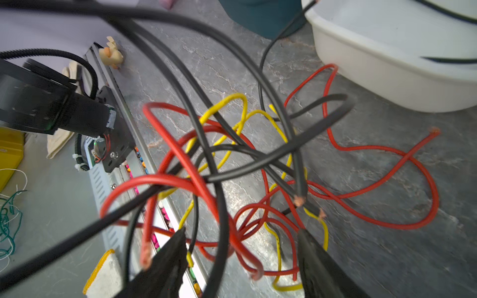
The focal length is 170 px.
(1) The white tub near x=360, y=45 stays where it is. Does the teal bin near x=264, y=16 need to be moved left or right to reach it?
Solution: right
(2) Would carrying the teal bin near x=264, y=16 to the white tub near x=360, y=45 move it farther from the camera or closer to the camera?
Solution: closer
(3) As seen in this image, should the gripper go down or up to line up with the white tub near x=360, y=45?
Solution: up
